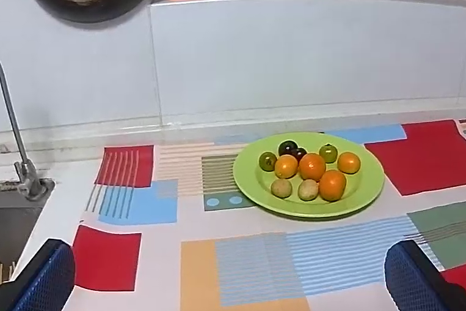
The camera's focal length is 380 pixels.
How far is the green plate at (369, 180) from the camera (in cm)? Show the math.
Real size ~ 22.0 cm
Opposite edges: (233, 176), (385, 176)
Size in pixels = 385 - 233 = 152 px
Distance from the camera = focal length * real size / size in pixels = 380 * 22.0 / 152 = 55.0 cm
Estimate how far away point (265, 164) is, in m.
0.552
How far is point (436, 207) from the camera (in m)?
0.458
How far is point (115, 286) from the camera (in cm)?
36.8
